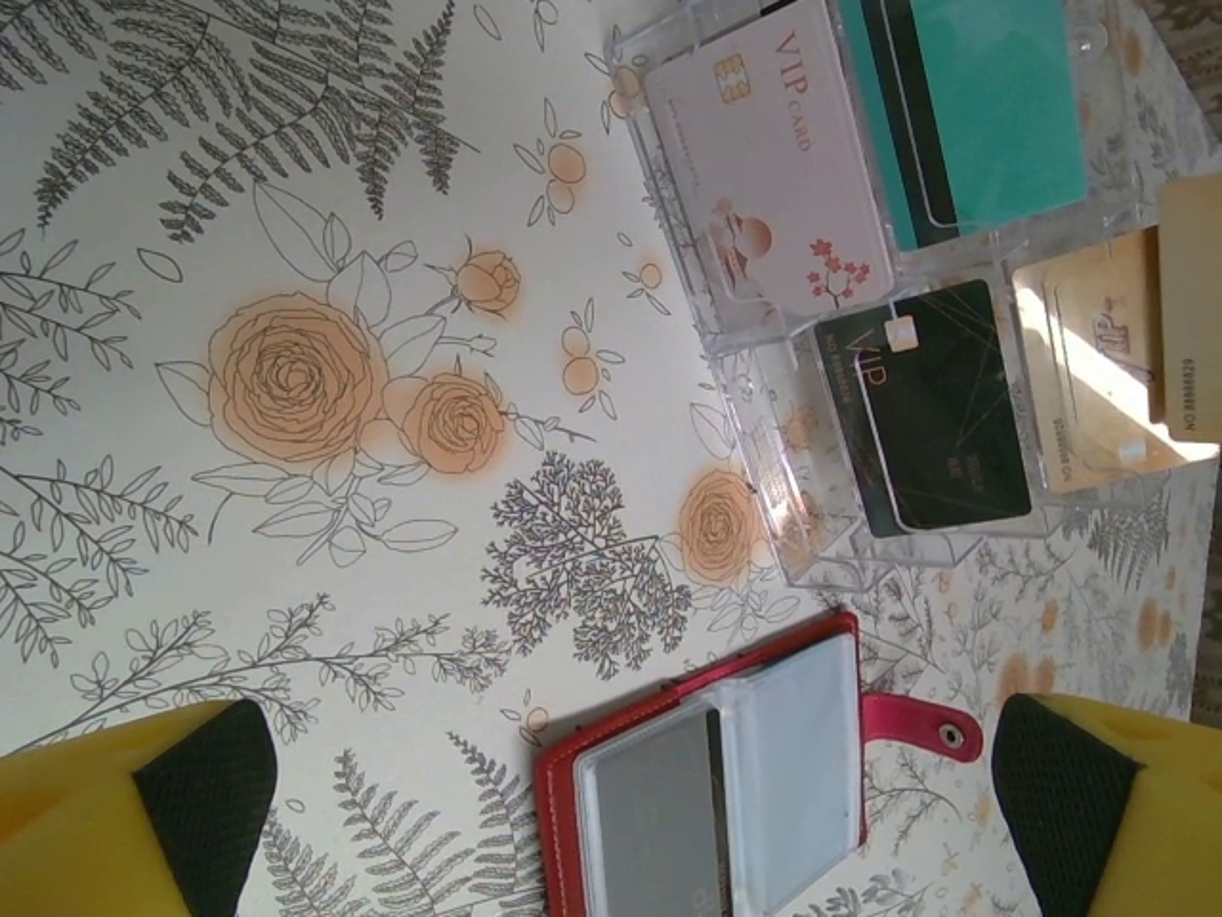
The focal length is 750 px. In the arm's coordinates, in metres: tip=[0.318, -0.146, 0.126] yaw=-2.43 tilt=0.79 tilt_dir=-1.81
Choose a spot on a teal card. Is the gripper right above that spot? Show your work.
Teal card: at (993, 106)
Going straight down, the gripper lands at: (337, 595)
Offset right in the image ≈ 0.163 m
Offset up in the image ≈ 0.131 m
Image right, in the arm's axes = (cos(yaw), sin(yaw)) = (cos(-2.43), sin(-2.43)) = (-0.757, -0.653)
Image up, in the arm's axes = (-sin(yaw), cos(yaw)) = (0.653, -0.757)
Move = offset right · image right + offset up · image up = 0.163 · (-0.757, -0.653) + 0.131 · (0.653, -0.757) = (-0.038, -0.206) m
New position = tip + move = (0.318, -0.146) + (-0.038, -0.206) = (0.280, -0.352) m
Distance to move = √((-0.038)² + (-0.206)²) = 0.209 m
Lined up (within 0.02 m)? 0.209 ≥ 0.02, so no
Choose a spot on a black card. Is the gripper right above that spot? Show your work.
Black card: at (934, 411)
Going straight down, the gripper lands at: (337, 595)
Offset right in the image ≈ 0.180 m
Offset up in the image ≈ 0.044 m
Image right, in the arm's axes = (cos(yaw), sin(yaw)) = (cos(-2.43), sin(-2.43)) = (-0.757, -0.653)
Image up, in the arm's axes = (-sin(yaw), cos(yaw)) = (0.653, -0.757)
Move = offset right · image right + offset up · image up = 0.180 · (-0.757, -0.653) + 0.044 · (0.653, -0.757) = (-0.108, -0.151) m
New position = tip + move = (0.318, -0.146) + (-0.108, -0.151) = (0.210, -0.297) m
Distance to move = √((-0.108)² + (-0.151)²) = 0.186 m
Lined up (within 0.02 m)? 0.186 ≥ 0.02, so no
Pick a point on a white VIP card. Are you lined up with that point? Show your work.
White VIP card: at (764, 163)
Going straight down, the gripper lands at: (337, 595)
Offset right in the image ≈ 0.115 m
Offset up in the image ≈ 0.117 m
Image right, in the arm's axes = (cos(yaw), sin(yaw)) = (cos(-2.43), sin(-2.43)) = (-0.757, -0.653)
Image up, in the arm's axes = (-sin(yaw), cos(yaw)) = (0.653, -0.757)
Move = offset right · image right + offset up · image up = 0.115 · (-0.757, -0.653) + 0.117 · (0.653, -0.757) = (-0.011, -0.164) m
New position = tip + move = (0.318, -0.146) + (-0.011, -0.164) = (0.307, -0.310) m
Distance to move = √((-0.011)² + (-0.164)²) = 0.164 m
Lined up (within 0.02 m)? 0.164 ≥ 0.02, so no
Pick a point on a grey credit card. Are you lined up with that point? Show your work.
Grey credit card: at (648, 831)
Going straight down, the gripper lands at: (337, 595)
Offset right in the image ≈ 0.092 m
Offset up in the image ≈ -0.087 m
Image right, in the arm's axes = (cos(yaw), sin(yaw)) = (cos(-2.43), sin(-2.43)) = (-0.757, -0.653)
Image up, in the arm's axes = (-sin(yaw), cos(yaw)) = (0.653, -0.757)
Move = offset right · image right + offset up · image up = 0.092 · (-0.757, -0.653) + (-0.087) · (0.653, -0.757) = (-0.126, 0.006) m
New position = tip + move = (0.318, -0.146) + (-0.126, 0.006) = (0.192, -0.140) m
Distance to move = √((-0.126)² + 0.006²) = 0.126 m
Lined up (within 0.02 m)? 0.126 ≥ 0.02, so no
